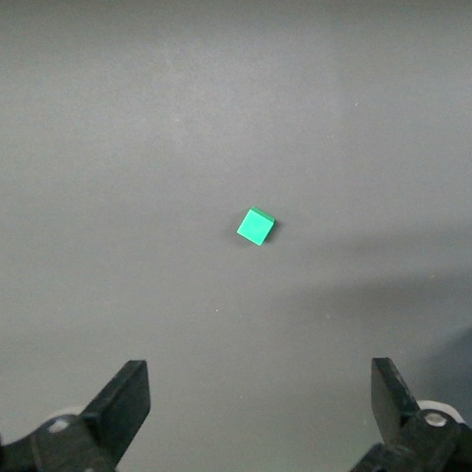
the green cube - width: 3.7 cm.
